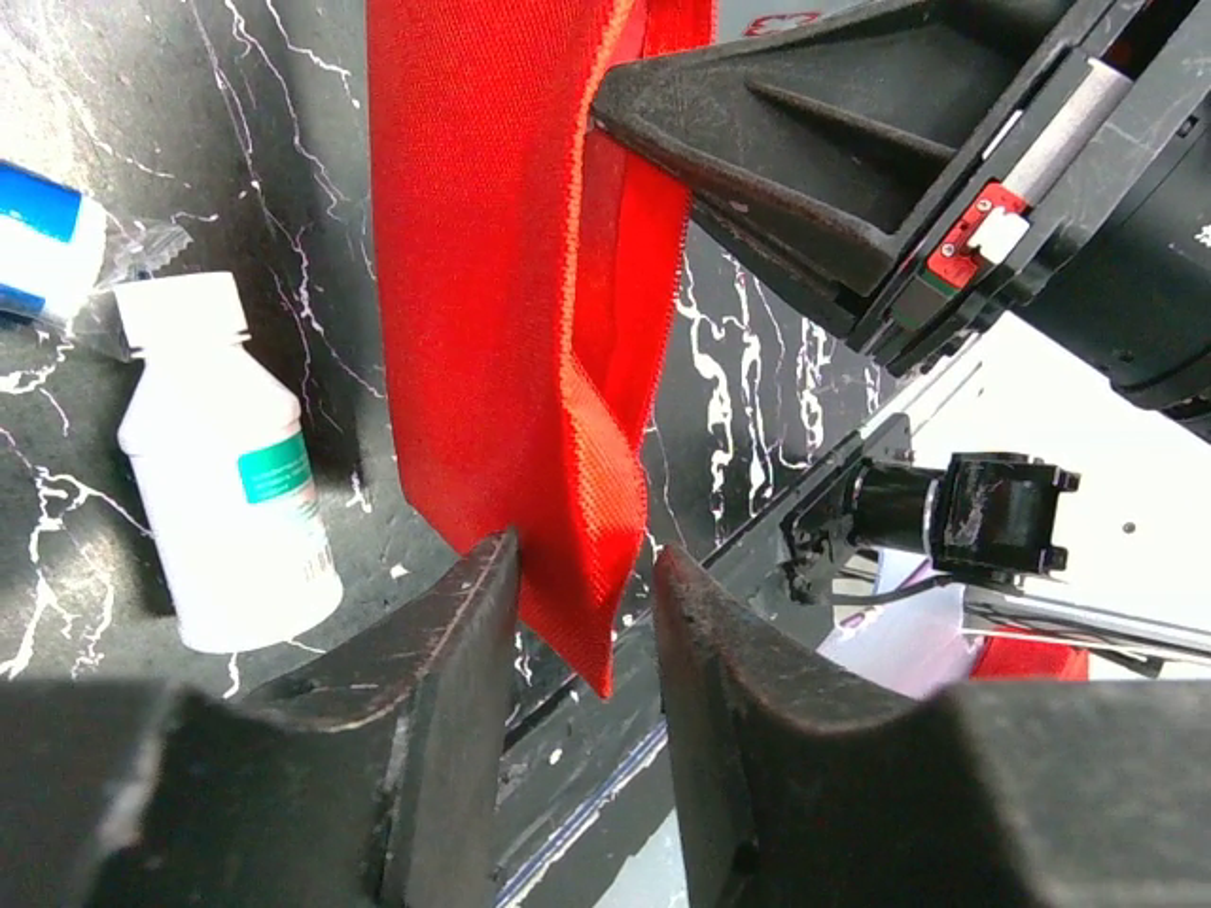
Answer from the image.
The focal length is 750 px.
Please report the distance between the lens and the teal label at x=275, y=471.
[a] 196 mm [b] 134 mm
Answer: a
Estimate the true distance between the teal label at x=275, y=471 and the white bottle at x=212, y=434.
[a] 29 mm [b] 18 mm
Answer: b
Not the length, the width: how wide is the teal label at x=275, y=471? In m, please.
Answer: 0.013 m
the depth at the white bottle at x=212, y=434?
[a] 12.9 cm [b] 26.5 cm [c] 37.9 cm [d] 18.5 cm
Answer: d
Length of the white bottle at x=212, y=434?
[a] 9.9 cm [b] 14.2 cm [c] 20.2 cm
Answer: a
